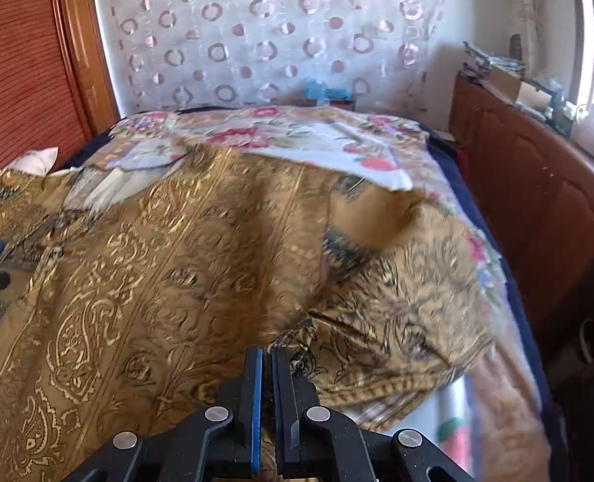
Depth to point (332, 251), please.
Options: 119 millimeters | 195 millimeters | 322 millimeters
195 millimeters

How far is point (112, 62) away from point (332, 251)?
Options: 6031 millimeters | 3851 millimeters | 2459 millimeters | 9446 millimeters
2459 millimeters

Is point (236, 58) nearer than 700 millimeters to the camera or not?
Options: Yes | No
No

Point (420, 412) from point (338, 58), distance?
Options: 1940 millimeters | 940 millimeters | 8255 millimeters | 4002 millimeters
1940 millimeters

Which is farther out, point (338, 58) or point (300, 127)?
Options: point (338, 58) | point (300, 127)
point (338, 58)

